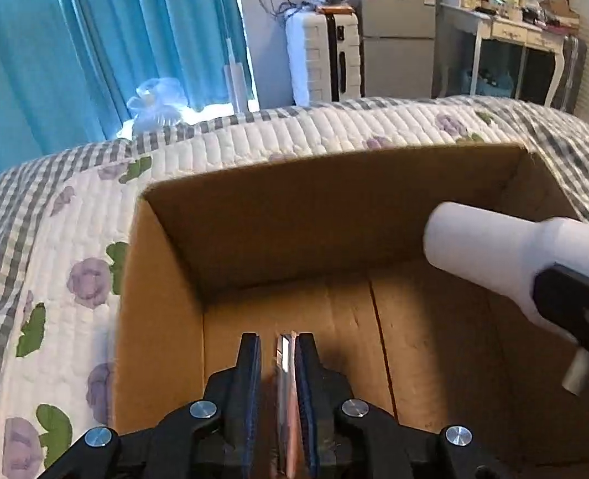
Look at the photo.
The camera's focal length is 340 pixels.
Locate an open cardboard box with one point. If something is missing from the image, reply N/A.
(305,222)
